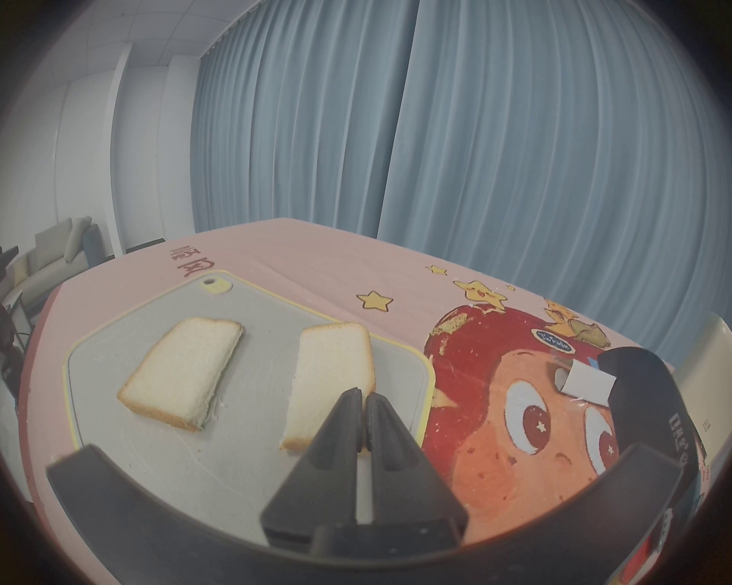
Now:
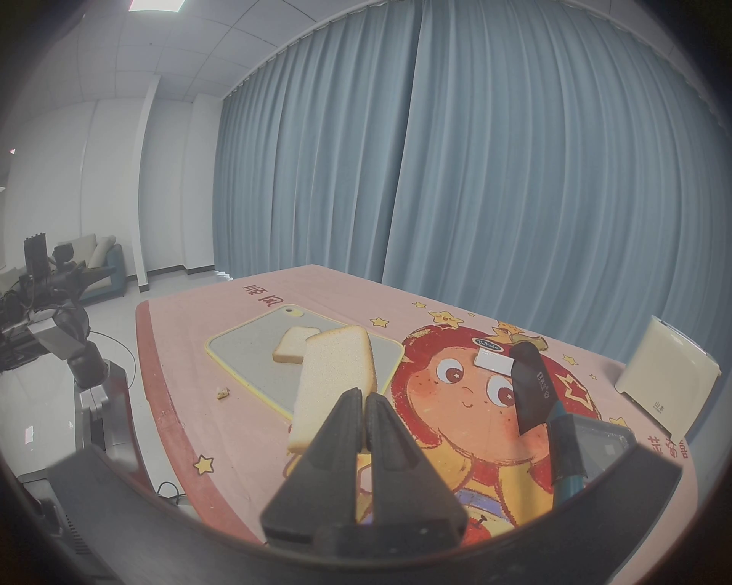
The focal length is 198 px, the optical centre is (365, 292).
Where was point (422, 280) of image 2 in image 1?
[426, 239]
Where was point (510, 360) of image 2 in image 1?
[606, 378]
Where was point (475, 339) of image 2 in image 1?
[535, 332]
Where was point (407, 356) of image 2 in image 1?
[442, 388]
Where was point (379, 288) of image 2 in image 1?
[372, 245]
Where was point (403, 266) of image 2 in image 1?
[402, 224]
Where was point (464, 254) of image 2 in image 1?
[479, 211]
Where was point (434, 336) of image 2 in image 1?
[477, 327]
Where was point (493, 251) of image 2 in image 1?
[514, 210]
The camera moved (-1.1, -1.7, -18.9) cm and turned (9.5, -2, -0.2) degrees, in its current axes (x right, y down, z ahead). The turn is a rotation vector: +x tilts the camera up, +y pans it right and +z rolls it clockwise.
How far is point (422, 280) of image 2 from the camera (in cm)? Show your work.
In image 1: (426, 239)
Lens distortion: small
Without the rotation = (426, 239) rotated by (-9.5, 2, 0.2) degrees = (432, 273)
Shift in x = 432 - 422 = 10 px
Pixels from centre = 432 - 365 = 67 px
Depth = (focal length * move right - pixels from centre * move ahead) / shift = (198 * (-1.1) - 67 * (-18.9)) / 10 = (-217.8 - (-1266.3)) / 10 = 1048.5 / 10 = 104.8 cm
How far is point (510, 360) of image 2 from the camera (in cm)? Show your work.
In image 1: (606, 378)
Lens distortion: too large to triangulate
Depth by eye: about 25.7 cm
